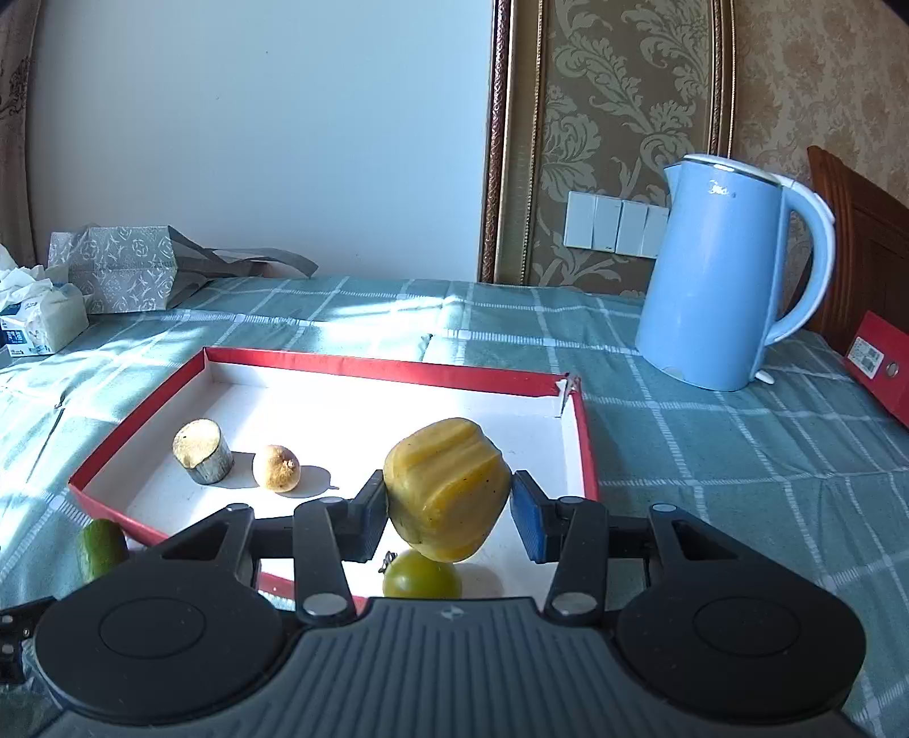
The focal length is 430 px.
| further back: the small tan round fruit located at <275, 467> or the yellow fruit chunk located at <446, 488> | small tan round fruit |
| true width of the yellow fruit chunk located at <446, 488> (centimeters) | 4 |
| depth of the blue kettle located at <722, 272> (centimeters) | 35 |
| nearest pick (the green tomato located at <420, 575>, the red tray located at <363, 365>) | green tomato |
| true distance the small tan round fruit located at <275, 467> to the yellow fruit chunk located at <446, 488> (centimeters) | 15 |
